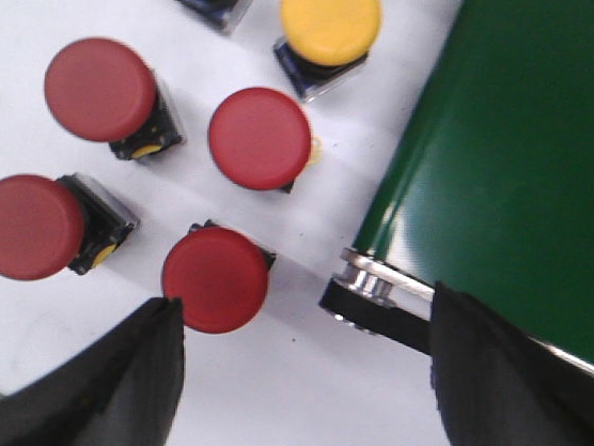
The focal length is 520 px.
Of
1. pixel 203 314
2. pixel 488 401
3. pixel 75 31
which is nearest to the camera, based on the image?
pixel 488 401

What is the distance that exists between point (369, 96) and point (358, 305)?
0.12m

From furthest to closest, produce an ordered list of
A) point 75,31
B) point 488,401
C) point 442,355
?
point 75,31 → point 442,355 → point 488,401

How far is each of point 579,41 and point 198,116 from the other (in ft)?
0.56

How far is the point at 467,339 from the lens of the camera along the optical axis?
104 mm

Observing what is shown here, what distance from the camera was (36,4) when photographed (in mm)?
261

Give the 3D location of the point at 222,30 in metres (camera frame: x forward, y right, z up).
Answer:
(0.256, -0.036, 0.094)

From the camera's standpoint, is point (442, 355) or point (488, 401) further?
point (442, 355)

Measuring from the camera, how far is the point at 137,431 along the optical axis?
89 millimetres

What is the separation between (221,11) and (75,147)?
9.8cm

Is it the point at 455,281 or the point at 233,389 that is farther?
the point at 233,389

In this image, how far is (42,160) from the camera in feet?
0.86

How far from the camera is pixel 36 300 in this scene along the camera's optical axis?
0.860 feet

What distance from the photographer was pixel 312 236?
0.27 m

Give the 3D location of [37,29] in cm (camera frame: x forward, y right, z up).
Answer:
(26.1, -12.8, 9.6)

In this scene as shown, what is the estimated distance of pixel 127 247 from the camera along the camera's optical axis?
0.26m

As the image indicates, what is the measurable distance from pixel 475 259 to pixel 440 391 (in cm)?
9.3

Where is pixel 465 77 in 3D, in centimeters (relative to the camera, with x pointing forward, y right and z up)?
(19.7, 6.4, 5.5)

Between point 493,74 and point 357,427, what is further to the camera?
point 357,427

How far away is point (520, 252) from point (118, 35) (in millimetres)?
213

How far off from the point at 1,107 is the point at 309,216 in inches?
6.32

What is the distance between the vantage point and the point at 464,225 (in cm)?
19.8

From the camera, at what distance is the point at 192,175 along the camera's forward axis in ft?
0.87
